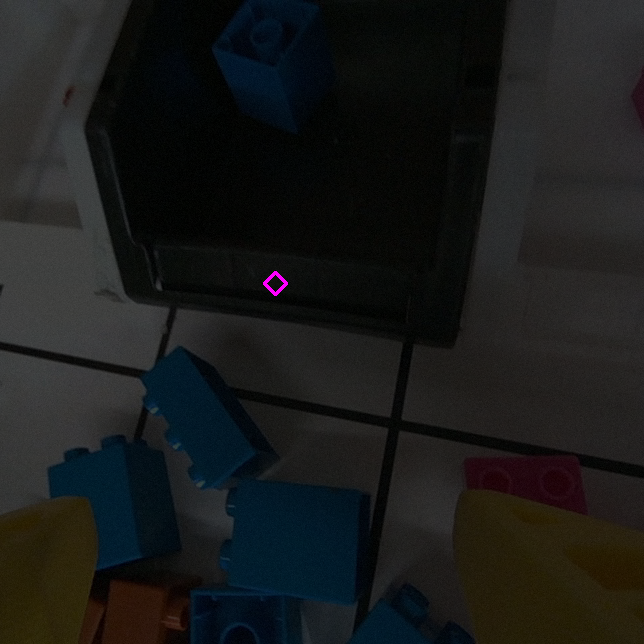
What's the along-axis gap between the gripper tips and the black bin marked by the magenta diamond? 0.097 metres
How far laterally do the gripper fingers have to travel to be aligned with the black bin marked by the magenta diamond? 0.003 metres right
